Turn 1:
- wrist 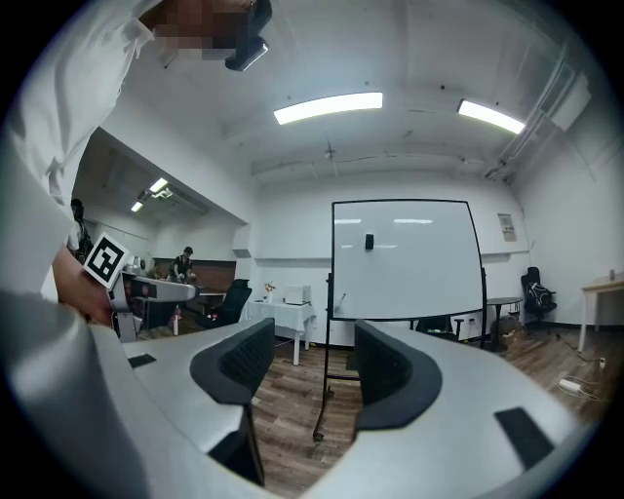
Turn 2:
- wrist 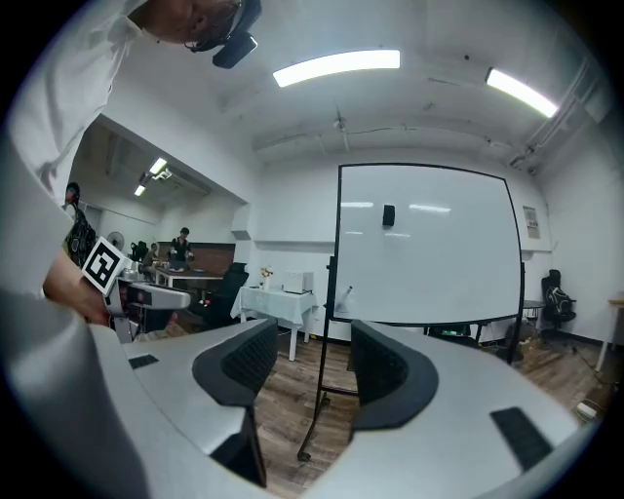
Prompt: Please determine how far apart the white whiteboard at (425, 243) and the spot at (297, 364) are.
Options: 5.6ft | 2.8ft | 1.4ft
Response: 5.6ft

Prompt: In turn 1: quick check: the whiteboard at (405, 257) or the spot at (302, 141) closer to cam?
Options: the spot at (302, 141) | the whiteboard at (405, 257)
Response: the whiteboard at (405, 257)

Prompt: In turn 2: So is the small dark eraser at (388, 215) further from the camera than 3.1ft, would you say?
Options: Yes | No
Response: No

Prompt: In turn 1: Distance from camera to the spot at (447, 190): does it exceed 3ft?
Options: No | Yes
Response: Yes

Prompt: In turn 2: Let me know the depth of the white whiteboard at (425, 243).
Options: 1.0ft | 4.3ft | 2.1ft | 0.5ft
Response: 2.1ft

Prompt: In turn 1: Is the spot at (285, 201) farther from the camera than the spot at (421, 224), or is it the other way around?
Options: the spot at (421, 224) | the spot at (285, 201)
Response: the spot at (285, 201)

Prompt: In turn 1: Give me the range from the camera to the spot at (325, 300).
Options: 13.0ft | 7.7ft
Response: 7.7ft

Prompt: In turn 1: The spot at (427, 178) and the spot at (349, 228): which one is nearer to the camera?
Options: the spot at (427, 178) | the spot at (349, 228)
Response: the spot at (349, 228)

